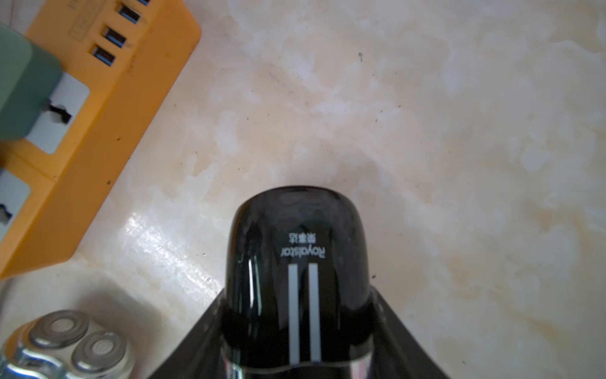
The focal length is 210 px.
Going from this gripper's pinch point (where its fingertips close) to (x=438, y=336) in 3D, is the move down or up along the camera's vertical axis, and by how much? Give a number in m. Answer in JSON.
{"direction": "down", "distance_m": 0.033}

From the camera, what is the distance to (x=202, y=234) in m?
0.126

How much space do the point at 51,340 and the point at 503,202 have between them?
0.246 meters

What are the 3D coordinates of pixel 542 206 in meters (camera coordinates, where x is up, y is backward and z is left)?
(-0.013, -0.125, -0.145)

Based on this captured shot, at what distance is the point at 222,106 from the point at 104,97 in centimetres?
5.4

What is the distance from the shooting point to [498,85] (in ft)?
0.417

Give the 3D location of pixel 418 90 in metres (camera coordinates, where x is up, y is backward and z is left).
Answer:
(0.051, -0.128, -0.074)

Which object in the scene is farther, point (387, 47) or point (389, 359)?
point (387, 47)

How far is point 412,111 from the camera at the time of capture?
0.127 m

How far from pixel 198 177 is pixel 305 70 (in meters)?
0.088

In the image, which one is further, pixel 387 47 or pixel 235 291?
pixel 387 47

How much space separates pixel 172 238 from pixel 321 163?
0.099m

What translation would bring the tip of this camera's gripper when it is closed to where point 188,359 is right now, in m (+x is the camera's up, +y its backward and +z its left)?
(0.001, 0.032, 0.032)

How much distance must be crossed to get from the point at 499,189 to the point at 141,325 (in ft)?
0.737

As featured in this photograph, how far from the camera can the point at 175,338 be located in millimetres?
124

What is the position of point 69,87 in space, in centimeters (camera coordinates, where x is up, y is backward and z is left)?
(4.1, -9.8, 10.5)

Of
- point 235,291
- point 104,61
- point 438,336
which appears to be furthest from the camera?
point 438,336

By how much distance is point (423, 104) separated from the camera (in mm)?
127

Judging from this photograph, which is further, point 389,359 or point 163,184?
point 163,184

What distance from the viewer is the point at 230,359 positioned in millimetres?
66

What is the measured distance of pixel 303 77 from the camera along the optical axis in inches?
5.06

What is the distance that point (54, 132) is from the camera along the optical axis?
9.8cm

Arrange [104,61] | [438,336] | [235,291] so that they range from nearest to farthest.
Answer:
[235,291], [104,61], [438,336]

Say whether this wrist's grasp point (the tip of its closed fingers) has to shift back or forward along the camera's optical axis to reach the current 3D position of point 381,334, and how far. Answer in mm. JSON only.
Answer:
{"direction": "back", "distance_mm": 20}

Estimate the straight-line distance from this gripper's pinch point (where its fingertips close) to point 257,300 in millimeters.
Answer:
36

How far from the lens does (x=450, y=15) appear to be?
5.07 inches
